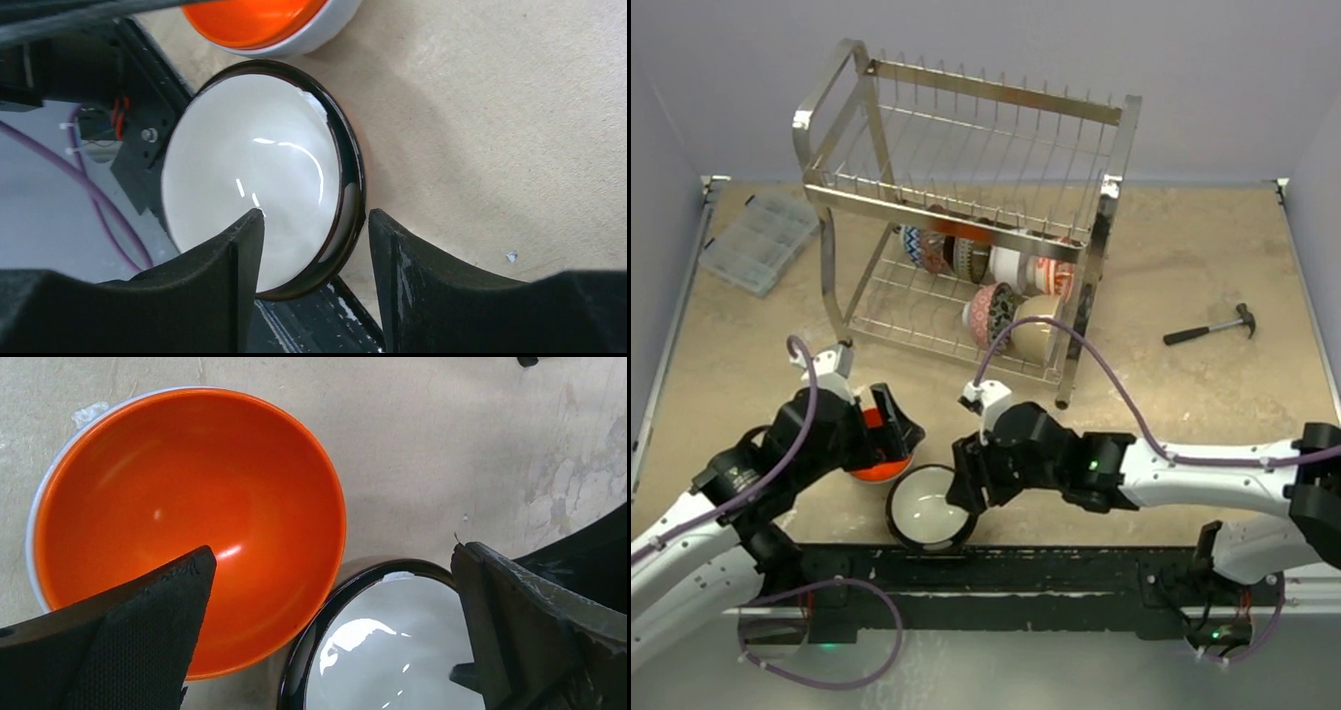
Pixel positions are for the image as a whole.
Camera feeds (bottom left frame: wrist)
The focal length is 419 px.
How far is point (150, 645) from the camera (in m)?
0.10
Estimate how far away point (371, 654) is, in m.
0.22
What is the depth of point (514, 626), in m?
0.10
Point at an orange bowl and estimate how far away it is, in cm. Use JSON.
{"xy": [179, 496], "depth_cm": 18.2}
